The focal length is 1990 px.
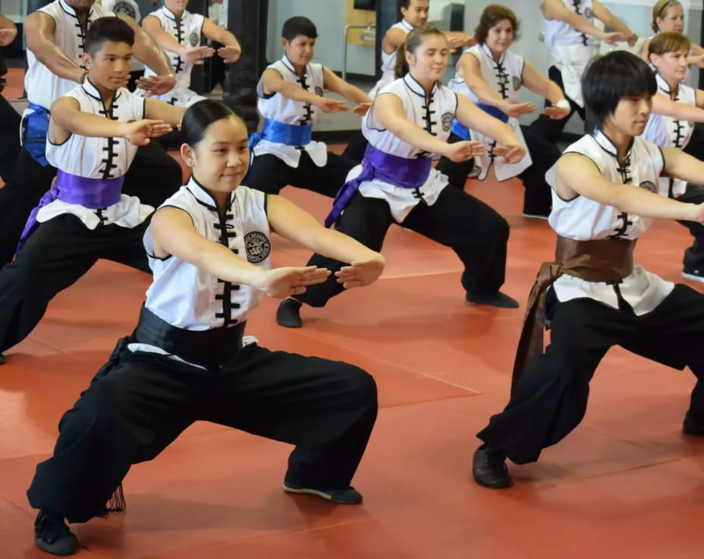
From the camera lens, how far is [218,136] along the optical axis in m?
4.55

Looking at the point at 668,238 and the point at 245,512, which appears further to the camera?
the point at 668,238

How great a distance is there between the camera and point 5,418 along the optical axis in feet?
19.0

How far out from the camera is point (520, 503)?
503cm

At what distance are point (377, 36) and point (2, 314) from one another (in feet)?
28.5

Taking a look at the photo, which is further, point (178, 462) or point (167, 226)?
point (178, 462)

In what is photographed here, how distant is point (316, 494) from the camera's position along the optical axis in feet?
16.3

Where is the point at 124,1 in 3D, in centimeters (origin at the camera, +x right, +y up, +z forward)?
(-118, 145, 1039)

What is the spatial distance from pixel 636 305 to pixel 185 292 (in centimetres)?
135

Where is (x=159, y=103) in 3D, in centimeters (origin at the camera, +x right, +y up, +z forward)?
(-65, 60, 676)

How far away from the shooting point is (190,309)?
4.51 metres

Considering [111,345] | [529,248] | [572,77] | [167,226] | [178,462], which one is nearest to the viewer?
[167,226]

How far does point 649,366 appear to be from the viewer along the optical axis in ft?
22.9

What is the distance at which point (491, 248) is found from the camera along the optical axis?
793 cm

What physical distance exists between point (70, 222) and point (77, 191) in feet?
0.43

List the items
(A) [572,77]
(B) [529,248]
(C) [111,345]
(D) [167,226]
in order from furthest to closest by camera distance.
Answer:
1. (A) [572,77]
2. (B) [529,248]
3. (C) [111,345]
4. (D) [167,226]

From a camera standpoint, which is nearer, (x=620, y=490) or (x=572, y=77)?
(x=620, y=490)

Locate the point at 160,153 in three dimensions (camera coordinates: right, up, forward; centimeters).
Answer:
(-78, 51, 817)

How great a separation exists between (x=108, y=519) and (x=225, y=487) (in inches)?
18.5

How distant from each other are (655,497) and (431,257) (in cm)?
461

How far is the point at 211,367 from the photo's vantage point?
4.60 meters

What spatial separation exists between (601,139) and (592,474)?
0.90 metres

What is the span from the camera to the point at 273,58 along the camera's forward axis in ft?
48.8
